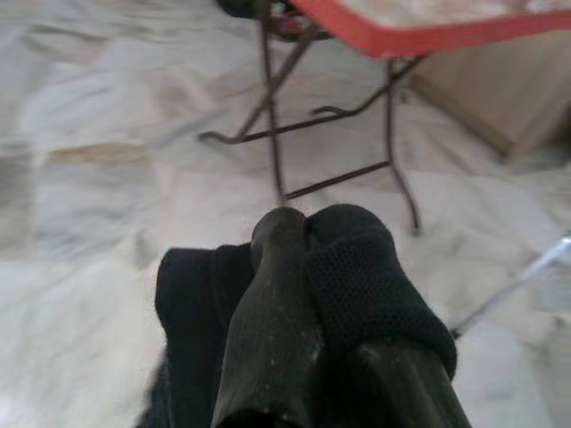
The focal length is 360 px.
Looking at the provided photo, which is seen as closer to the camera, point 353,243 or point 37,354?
point 353,243

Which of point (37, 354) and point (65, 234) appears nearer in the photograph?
point (37, 354)

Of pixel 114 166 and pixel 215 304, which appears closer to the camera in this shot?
pixel 215 304

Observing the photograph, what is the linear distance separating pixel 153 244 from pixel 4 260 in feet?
1.06

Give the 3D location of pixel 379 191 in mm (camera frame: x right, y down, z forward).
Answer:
(281, -70, 1100)

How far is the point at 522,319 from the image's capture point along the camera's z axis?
3.003 ft

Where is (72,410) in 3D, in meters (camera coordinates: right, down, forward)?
(-0.389, 0.355, 0.634)

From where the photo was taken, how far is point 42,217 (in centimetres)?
86.3

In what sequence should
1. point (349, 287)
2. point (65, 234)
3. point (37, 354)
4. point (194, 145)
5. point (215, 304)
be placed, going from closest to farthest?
point (349, 287) → point (215, 304) → point (37, 354) → point (65, 234) → point (194, 145)

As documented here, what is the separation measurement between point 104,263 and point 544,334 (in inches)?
43.27

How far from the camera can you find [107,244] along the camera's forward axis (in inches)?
33.31

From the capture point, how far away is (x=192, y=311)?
0.10 m

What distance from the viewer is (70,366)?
67.8 centimetres

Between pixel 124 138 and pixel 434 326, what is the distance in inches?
44.86

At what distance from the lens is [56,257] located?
0.81 m

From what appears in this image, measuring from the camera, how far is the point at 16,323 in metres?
0.71

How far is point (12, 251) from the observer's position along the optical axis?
80.9 centimetres

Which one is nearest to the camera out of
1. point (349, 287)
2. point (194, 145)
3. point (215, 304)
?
point (349, 287)

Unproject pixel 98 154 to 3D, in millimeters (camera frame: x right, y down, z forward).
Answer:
(-535, -167, 998)

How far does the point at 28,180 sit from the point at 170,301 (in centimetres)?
103.3

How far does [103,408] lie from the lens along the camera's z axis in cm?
64.4

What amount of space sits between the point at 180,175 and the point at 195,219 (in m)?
0.16

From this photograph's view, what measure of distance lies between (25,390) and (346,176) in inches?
31.65
